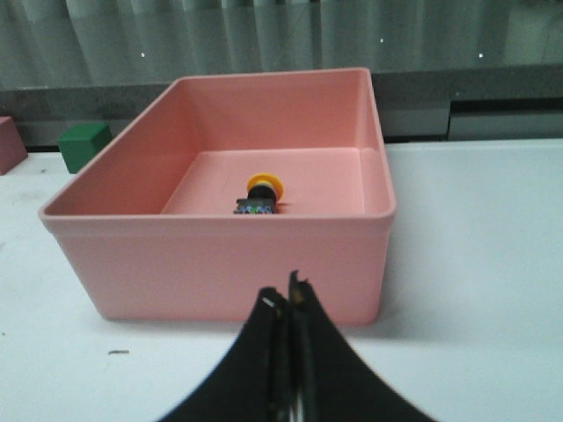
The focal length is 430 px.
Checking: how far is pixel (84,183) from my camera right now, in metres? It's about 0.344 m away.
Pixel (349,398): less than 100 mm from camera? yes
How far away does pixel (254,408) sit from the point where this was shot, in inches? Depth: 2.5 in.
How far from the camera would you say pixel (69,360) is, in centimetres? It's about 31.6 cm away.
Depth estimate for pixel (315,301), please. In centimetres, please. Estimated at 10.2 cm.
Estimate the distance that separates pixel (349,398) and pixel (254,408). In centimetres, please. The distance is about 1.4 cm.
